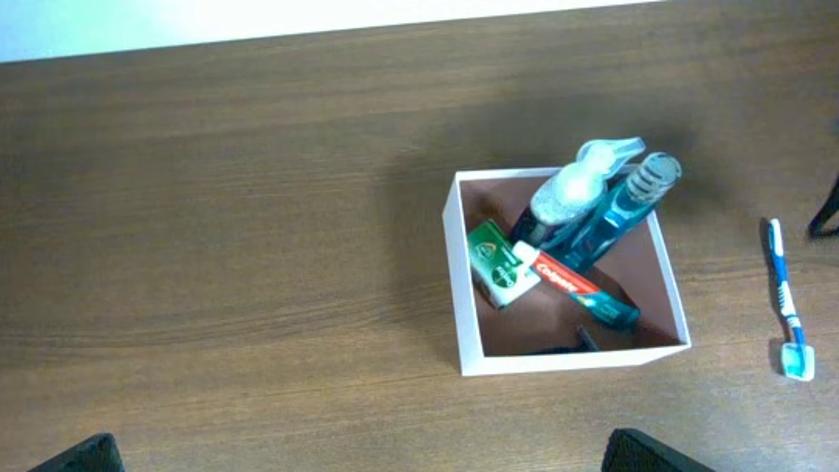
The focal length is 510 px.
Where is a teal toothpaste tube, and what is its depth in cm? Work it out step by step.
Location: (619, 315)
Edges: (514, 252), (633, 324)
Size in the image = √((633 − 514)² + (324 − 252)²) = 139 px
Real size ≈ 14.7 cm
Depth = focal length × real size ÷ size in the image = 510 × 14.7 ÷ 139 = 53.9 cm
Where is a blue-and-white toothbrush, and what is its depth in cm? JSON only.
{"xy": [797, 351], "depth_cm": 53.3}
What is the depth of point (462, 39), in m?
0.685
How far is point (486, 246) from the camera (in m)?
0.550
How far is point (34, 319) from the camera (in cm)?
55.0
